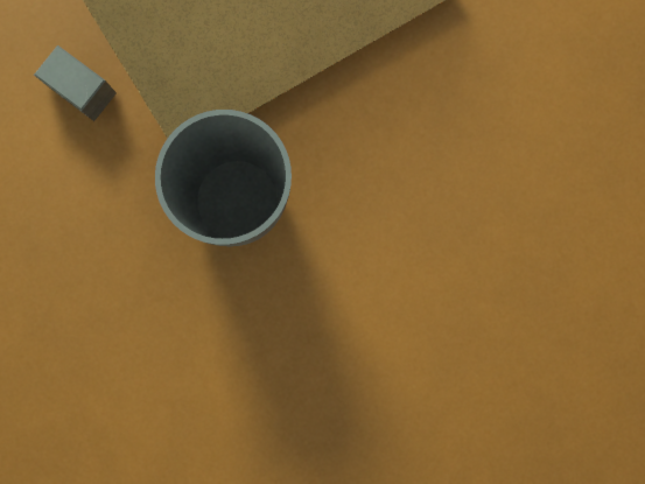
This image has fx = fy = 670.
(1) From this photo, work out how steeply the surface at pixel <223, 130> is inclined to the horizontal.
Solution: 87°
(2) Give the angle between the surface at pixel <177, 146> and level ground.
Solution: 88°
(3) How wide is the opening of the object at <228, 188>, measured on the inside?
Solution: 49 mm
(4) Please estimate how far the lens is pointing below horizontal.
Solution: 85°
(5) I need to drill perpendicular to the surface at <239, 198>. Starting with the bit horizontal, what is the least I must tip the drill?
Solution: 90°
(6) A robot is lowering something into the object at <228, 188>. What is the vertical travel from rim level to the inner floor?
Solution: 75 mm
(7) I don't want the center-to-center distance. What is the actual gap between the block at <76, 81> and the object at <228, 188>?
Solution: 61 mm
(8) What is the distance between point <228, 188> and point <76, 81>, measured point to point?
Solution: 91 mm
